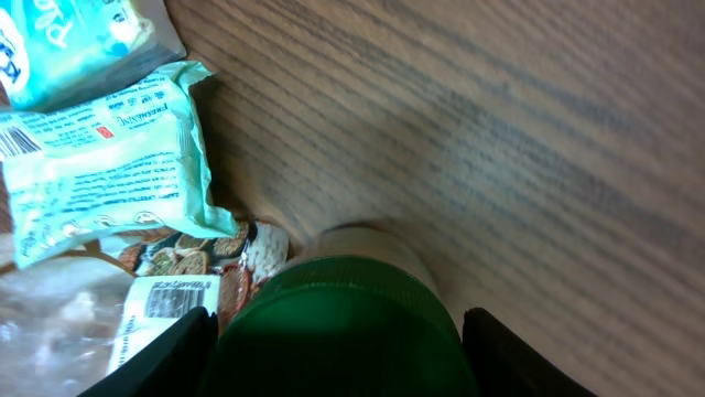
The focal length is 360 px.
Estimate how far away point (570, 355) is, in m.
0.152
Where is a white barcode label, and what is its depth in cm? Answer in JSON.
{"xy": [18, 145], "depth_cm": 15.8}
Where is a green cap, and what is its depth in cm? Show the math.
Position in the image: (344, 331)
Opposite edges: (229, 326), (454, 326)
Span in pixels = 454 - 229 = 225 px
Actual span ≈ 5.3 cm
Distance = focal length * actual span / span in pixels = 360 * 5.3 / 225 = 8.5 cm
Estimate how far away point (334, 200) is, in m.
0.163
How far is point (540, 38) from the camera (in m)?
0.147
